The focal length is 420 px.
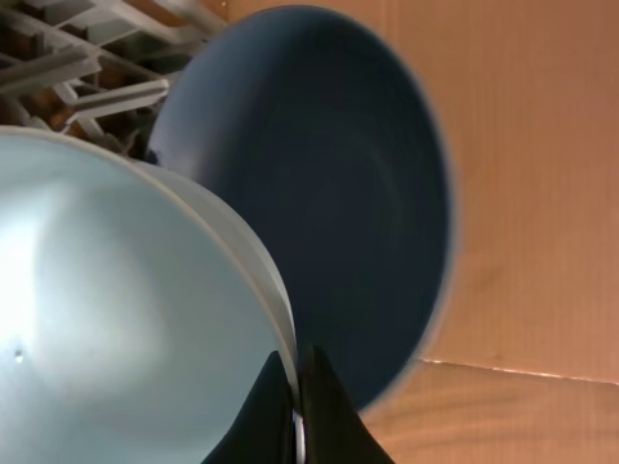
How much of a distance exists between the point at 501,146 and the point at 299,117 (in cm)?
20.5

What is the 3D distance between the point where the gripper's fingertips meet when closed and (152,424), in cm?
7.2

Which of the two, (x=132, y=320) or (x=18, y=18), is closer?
(x=132, y=320)

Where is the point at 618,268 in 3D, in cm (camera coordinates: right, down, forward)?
(23.7, 2.8, 33.2)

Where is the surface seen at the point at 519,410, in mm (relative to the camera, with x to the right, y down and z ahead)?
(183, 156, 374)

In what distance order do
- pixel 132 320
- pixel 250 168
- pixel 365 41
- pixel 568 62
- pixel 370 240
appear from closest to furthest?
pixel 132 320 < pixel 365 41 < pixel 370 240 < pixel 250 168 < pixel 568 62

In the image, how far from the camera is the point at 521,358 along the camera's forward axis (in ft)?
1.210

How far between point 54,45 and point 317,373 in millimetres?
264

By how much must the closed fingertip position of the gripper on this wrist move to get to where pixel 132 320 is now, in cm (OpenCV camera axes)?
(-5.3, -0.5, 3.9)

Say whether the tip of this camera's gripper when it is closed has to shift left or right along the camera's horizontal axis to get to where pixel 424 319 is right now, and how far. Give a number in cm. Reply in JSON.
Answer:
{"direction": "right", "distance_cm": 4.8}

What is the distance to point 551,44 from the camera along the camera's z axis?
0.332 metres

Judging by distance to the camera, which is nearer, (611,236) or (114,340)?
(114,340)

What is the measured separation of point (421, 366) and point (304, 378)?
0.361 meters

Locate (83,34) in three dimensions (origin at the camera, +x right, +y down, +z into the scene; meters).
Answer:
(-0.141, -0.123, 0.251)

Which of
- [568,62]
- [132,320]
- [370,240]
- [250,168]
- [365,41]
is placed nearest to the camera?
[132,320]

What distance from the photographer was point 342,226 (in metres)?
0.227

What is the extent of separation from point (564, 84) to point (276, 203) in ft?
0.825

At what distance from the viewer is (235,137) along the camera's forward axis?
25.2cm

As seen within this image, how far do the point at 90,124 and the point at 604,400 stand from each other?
44.7 centimetres

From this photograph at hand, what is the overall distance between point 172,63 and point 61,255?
207 millimetres

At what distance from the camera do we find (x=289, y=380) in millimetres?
77

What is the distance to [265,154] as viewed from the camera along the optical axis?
0.246 metres

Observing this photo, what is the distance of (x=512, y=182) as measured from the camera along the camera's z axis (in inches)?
13.92

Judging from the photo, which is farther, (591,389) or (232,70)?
(591,389)

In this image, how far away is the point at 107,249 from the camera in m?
0.128

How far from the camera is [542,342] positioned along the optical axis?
14.19 inches

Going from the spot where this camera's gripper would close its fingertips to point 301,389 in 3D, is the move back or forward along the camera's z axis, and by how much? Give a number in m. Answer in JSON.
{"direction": "back", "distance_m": 0.020}
